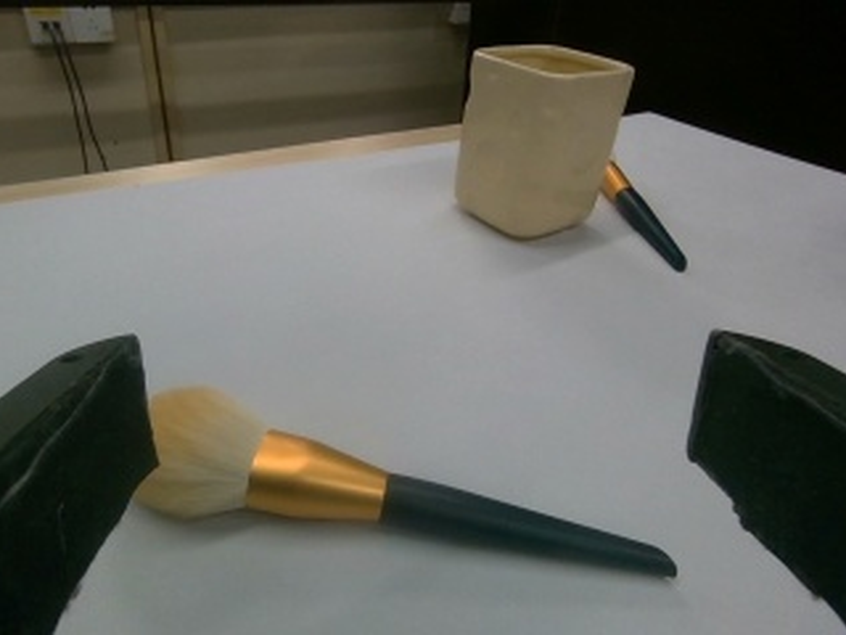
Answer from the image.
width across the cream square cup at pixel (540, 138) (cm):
10.0
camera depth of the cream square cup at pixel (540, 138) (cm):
34.6
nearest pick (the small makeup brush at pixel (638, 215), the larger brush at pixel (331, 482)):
larger brush
